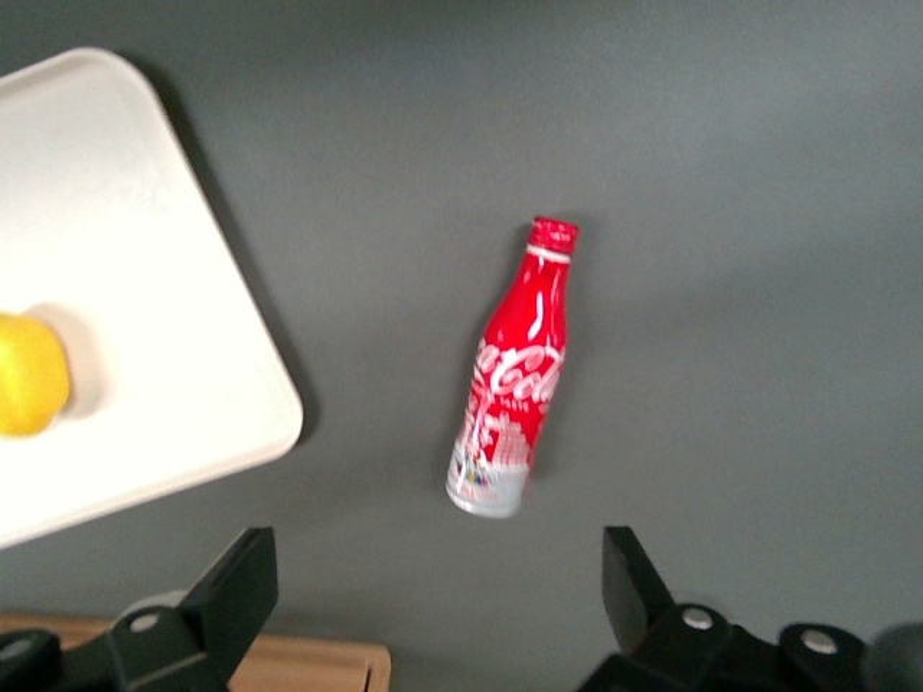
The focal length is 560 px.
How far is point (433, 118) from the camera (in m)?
0.329
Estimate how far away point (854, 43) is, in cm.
31.9
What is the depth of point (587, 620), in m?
0.435
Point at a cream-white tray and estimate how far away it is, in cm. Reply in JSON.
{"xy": [131, 247], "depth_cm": 34.7}
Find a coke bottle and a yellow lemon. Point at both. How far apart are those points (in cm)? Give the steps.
Coke bottle: at (515, 368), depth ≈ 31.8 cm
Yellow lemon: at (28, 374), depth ≈ 33.7 cm
Offset in the image plane ≈ 29.7 cm
Depth offset = 33.7 − 31.8 = 1.9 cm
Straight-line distance = √(offset in the image plane² + depth offset²) = √(29.7² + 1.9²) = 29.8 cm
